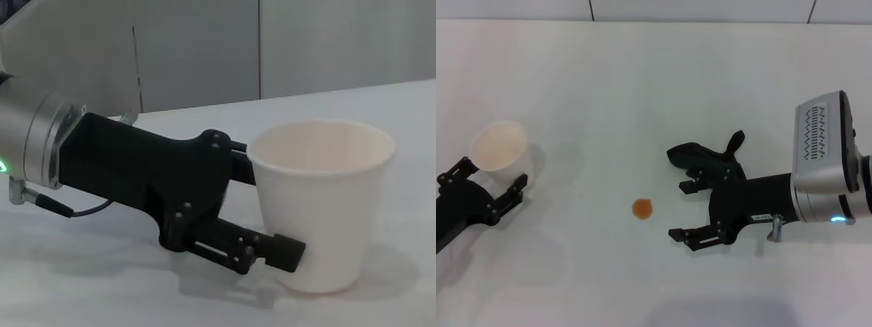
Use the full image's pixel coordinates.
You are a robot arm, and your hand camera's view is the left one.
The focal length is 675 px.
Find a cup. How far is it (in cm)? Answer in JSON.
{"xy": [322, 202], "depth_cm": 35.0}
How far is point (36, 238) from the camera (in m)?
0.461
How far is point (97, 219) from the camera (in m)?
0.480
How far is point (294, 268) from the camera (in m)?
0.368
